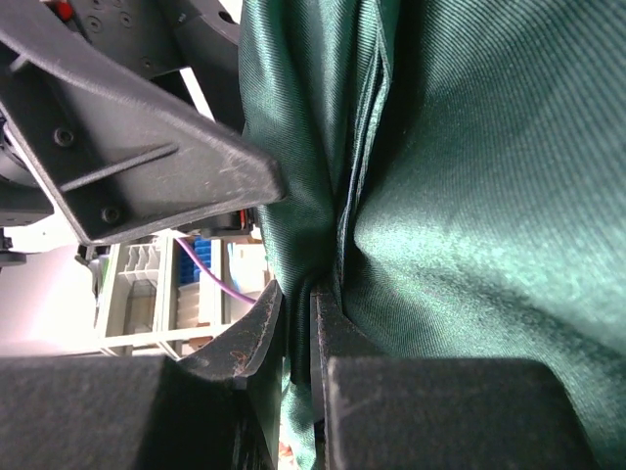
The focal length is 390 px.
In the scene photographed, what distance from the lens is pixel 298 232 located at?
127 mm

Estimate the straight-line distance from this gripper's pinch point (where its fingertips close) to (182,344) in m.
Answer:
2.384

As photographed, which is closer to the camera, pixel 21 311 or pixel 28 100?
pixel 28 100

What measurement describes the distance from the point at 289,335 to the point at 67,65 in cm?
10.5

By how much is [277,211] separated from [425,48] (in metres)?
0.063

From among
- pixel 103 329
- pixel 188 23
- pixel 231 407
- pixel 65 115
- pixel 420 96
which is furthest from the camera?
pixel 103 329

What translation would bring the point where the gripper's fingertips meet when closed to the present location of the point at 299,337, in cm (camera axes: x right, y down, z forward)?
(0.1, 1.4, -2.0)

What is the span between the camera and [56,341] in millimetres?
2193

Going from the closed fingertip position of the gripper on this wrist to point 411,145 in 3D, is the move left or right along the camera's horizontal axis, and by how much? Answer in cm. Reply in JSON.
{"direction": "right", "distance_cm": 3.2}

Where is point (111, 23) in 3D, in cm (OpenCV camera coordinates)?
(-8.2, -8.6, 15.2)

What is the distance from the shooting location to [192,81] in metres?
0.194

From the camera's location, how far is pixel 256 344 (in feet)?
0.281

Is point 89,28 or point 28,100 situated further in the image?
point 89,28

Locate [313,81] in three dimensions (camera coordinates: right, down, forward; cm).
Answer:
(-0.1, -4.8, 11.8)

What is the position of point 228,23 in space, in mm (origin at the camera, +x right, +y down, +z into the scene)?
(-38, -92, 165)

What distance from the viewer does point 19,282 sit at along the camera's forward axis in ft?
7.375

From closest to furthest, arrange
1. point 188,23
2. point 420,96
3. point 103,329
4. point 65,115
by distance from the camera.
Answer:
point 420,96 < point 65,115 < point 188,23 < point 103,329

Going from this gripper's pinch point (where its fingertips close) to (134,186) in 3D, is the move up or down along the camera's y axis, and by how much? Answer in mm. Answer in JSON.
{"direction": "up", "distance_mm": 37}

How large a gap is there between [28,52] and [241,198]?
0.233 ft

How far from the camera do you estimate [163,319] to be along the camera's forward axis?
228.3 centimetres

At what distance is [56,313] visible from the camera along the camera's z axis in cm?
223.8

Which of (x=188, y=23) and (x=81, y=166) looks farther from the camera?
(x=188, y=23)

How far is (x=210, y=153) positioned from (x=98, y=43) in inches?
3.33

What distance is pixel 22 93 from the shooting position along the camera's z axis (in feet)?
0.395

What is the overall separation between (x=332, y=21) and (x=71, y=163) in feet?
0.322

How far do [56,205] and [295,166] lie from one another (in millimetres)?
87

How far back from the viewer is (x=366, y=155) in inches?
4.66
